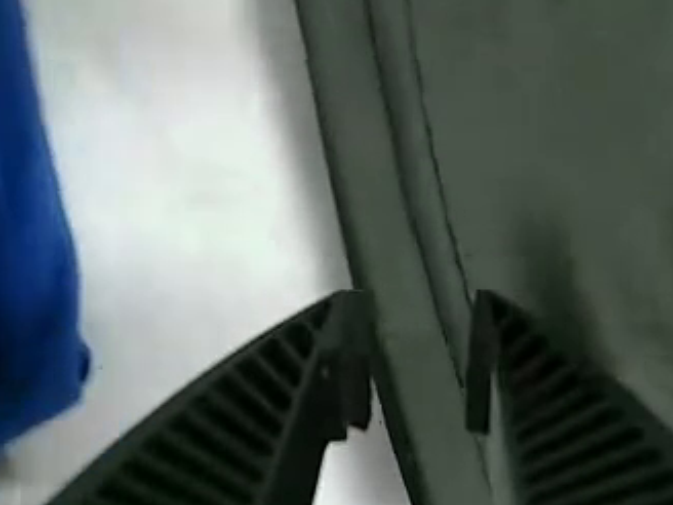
Operator: Need to know if point [585, 11] is further from the camera than point [620, 477]. True or false?
Robot: true
